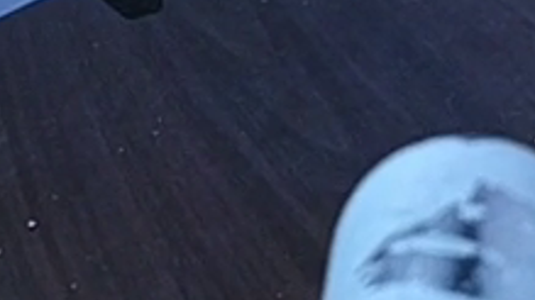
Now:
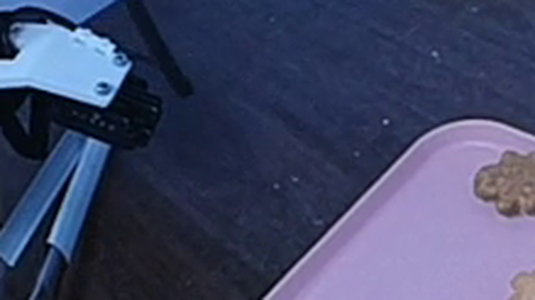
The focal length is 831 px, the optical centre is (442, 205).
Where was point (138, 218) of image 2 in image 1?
[224, 195]
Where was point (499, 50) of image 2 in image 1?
out of view
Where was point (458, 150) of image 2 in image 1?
out of view
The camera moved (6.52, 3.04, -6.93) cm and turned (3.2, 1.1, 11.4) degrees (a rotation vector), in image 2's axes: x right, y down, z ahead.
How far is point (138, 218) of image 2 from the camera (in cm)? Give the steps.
In image 1: (224, 195)
Lens distortion: too large to triangulate
Depth by eye: about 44.4 cm
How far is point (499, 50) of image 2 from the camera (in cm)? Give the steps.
In image 1: out of view, so can't triangulate
Depth by eye: about 49.1 cm
